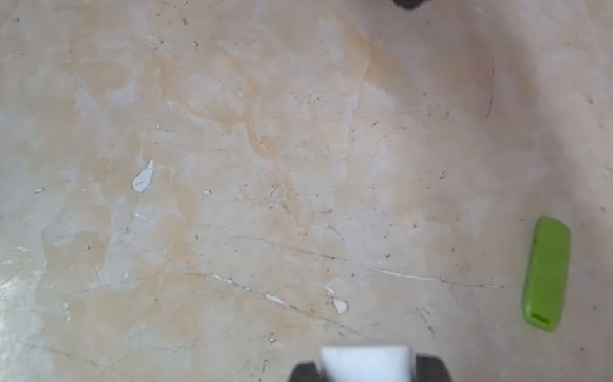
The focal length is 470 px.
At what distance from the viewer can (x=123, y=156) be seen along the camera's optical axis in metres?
0.263

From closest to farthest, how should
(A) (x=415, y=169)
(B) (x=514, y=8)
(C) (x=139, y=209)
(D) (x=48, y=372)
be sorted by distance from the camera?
(D) (x=48, y=372), (C) (x=139, y=209), (A) (x=415, y=169), (B) (x=514, y=8)

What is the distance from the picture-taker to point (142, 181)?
0.852ft

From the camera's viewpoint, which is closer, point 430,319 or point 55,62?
point 430,319

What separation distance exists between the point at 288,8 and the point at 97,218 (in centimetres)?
16.6

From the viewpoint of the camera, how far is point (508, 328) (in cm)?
24.8

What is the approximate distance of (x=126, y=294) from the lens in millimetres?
240

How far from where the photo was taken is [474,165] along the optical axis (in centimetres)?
28.0

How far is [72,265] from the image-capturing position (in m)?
0.242

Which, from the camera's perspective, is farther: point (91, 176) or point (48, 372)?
point (91, 176)

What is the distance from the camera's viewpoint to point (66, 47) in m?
0.283

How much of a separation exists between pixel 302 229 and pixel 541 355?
0.458 feet

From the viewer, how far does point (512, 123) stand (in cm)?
29.4

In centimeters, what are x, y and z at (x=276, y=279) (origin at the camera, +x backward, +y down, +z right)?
(-24.8, 4.0, -1.3)

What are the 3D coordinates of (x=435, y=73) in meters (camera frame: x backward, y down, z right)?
(-0.302, -0.074, 0.088)

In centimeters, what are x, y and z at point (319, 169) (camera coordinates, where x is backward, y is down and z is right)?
(-27.1, -1.3, 1.0)

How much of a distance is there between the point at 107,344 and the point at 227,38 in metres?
0.170

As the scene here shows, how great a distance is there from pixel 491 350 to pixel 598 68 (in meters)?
0.214

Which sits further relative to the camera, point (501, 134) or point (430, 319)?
point (501, 134)

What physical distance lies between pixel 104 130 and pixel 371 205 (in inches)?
5.91

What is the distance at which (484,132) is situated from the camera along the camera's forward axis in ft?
0.949

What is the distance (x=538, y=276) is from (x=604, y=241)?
2.29 inches

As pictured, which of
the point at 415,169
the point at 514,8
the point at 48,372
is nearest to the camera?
the point at 48,372
